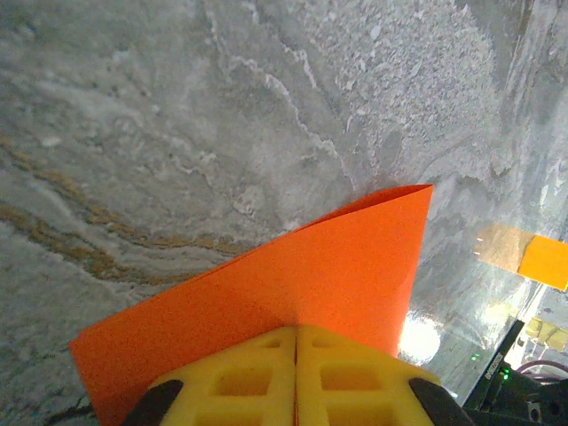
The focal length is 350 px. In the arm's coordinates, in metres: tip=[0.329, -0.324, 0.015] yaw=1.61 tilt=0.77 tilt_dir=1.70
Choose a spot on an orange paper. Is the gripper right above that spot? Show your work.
Orange paper: at (338, 275)
Spot straight below the gripper: (291, 342)
Gap right in the image ≈ 0.016 m
Gap up in the image ≈ 0.015 m
Image right, in the arm's axes = (cos(yaw), sin(yaw)) = (cos(1.61), sin(1.61)) = (-0.039, 0.999)
Image up, in the arm's axes = (-sin(yaw), cos(yaw)) = (-0.999, -0.039)
Move = gap right * image right + gap up * image up = 0.016 * (-0.039, 0.999) + 0.015 * (-0.999, -0.039) = (-0.016, 0.015) m
Target = tip + move = (0.329, -0.324) + (-0.016, 0.015) = (0.313, -0.309) m
Length of the move = sqrt((-0.016)^2 + 0.015^2) = 0.022 m
Lined up (within 0.02 m)? 0.022 >= 0.02, so no
